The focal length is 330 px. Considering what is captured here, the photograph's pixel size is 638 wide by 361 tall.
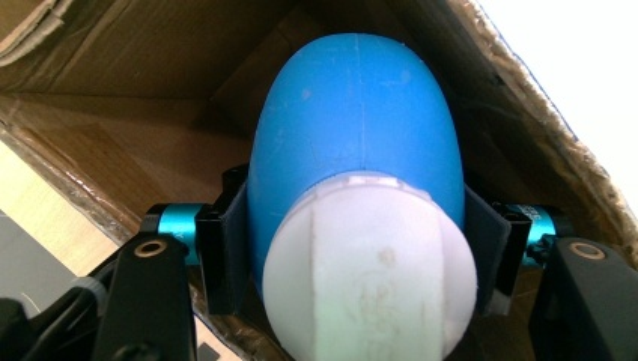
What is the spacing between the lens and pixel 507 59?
0.071 metres

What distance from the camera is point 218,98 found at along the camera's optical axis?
0.768ft

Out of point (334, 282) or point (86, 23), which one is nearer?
point (334, 282)

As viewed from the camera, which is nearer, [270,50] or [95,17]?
[95,17]

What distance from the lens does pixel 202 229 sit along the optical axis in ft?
0.246

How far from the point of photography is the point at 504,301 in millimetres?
81

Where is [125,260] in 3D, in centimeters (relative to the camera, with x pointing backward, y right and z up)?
(-6.6, -3.9, -1.6)

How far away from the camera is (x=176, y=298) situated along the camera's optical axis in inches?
2.29

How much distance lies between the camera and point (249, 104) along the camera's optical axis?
236mm

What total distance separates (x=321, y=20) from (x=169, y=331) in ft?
0.706

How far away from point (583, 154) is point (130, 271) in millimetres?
100

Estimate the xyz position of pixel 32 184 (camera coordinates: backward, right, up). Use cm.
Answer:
(-25.6, -22.7, -0.3)

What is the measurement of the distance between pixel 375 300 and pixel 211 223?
0.135 feet

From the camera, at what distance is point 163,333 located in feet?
0.170

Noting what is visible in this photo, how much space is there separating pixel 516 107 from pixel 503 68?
14 mm

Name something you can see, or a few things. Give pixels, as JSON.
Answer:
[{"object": "white cap", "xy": [361, 218]}]

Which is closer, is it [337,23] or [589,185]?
[589,185]

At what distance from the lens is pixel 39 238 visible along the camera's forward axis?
0.846 ft
